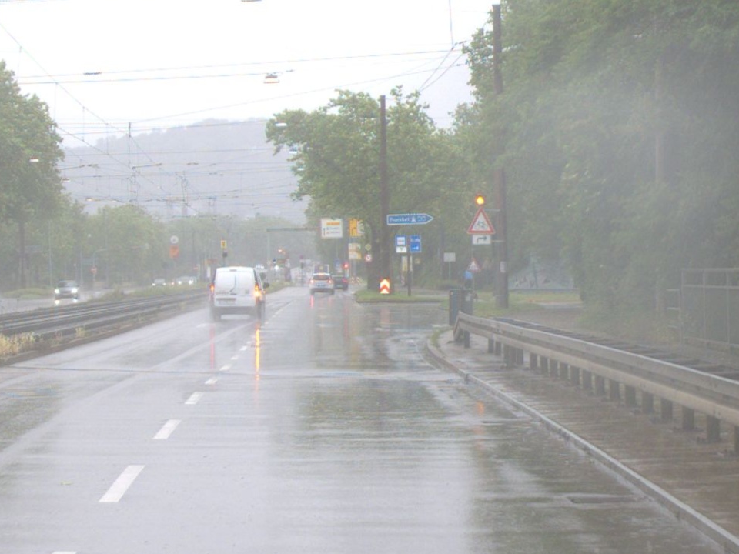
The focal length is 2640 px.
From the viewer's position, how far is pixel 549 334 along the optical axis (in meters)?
33.7

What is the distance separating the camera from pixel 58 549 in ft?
45.4

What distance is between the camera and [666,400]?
24.6 meters

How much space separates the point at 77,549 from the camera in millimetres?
14134

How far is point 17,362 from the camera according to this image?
40.2 meters

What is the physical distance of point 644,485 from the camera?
19.0 meters

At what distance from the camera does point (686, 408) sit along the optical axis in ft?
76.6

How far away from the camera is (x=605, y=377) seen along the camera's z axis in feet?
99.0

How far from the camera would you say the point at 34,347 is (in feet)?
146
